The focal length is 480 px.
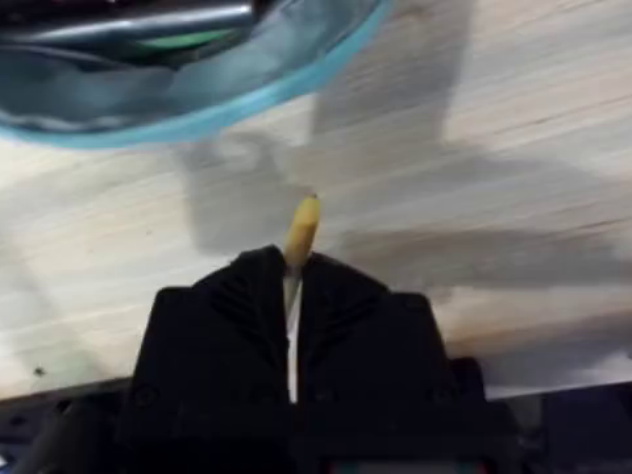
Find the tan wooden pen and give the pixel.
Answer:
(300, 227)

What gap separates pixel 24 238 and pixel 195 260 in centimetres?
10.3

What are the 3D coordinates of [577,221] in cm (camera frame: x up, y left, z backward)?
(0.8, -13.0, -24.8)

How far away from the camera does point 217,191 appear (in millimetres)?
251

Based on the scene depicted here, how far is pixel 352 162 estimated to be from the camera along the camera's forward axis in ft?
0.782

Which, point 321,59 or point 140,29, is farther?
point 140,29

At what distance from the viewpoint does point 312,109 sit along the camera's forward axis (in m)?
0.226

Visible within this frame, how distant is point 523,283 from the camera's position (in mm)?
269

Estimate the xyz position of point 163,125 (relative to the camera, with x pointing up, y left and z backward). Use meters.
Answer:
(0.036, 0.049, -0.152)

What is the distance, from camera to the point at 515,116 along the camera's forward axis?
0.730ft

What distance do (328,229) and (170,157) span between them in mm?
91

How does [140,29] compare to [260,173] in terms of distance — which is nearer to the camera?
[140,29]

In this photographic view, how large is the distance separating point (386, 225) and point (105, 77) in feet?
0.496

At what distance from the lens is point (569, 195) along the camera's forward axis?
24.1cm

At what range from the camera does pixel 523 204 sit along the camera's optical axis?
0.803 ft

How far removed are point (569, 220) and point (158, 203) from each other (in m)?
0.212

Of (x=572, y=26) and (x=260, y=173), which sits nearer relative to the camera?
(x=572, y=26)

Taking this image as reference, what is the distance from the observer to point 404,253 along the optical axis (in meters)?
0.264
